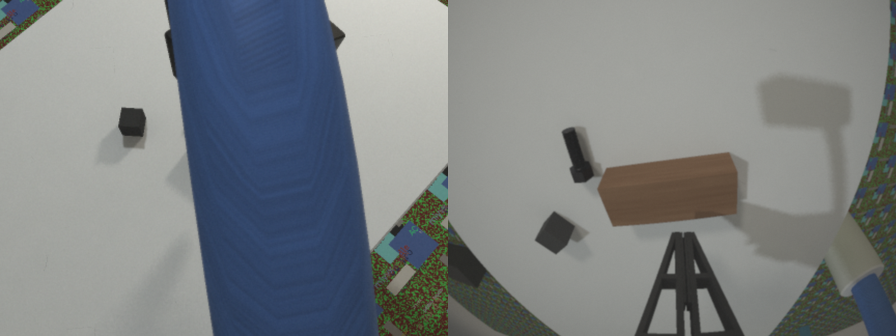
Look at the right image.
Input: dist pixel 594,63 to pixel 721,160 (millimetres)?
Output: Between pixel 594,63 and pixel 721,160, the distance is 102 millimetres.
Input: Along the viewing direction, how far away is the bolt at 575,154 (millimetres)?
Output: The bolt at 575,154 appears at a camera distance of 148 millimetres.
Input: what is distance of pixel 650,3 to the camera
(in millimetres)
Output: Pixel 650,3 appears at a camera distance of 109 millimetres.
Input: Depth estimate for the cube at 555,233, please. (in millimetres)
Output: Seen from the camera, the cube at 555,233 lies at a depth of 178 millimetres.
